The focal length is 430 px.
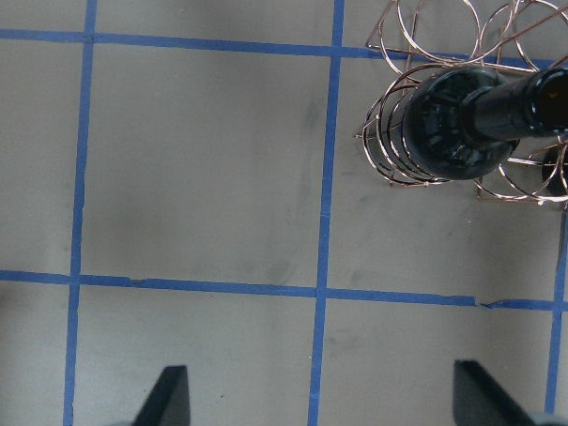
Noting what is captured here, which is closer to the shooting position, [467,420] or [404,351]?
[467,420]

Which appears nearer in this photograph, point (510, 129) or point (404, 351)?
point (510, 129)

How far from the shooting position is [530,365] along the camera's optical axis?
0.43 m

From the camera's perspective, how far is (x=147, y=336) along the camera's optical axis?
0.43 metres

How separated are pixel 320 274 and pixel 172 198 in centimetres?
16.5

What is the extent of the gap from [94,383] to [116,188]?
0.645 feet

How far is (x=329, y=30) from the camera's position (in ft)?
1.39

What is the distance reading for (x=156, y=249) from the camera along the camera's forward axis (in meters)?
0.43

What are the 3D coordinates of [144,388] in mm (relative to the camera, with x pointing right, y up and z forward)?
(-140, -176, 436)

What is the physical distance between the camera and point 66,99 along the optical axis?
426 millimetres

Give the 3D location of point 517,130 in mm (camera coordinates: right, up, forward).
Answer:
(106, 37, 195)

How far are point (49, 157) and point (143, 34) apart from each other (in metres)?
0.15

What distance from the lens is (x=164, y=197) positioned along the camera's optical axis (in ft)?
1.41

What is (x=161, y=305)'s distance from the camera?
0.43m

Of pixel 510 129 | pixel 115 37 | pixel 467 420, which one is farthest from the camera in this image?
pixel 115 37

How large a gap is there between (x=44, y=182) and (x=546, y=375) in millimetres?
537

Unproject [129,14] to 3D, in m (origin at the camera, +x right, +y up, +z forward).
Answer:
(-0.151, 0.194, 0.423)

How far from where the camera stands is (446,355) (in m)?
0.43

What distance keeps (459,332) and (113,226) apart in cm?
36.0

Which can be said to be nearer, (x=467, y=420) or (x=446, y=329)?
(x=467, y=420)

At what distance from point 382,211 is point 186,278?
0.20 m

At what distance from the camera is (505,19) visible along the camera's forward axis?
42.1cm

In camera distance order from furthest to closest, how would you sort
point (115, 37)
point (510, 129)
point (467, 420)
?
point (115, 37), point (510, 129), point (467, 420)
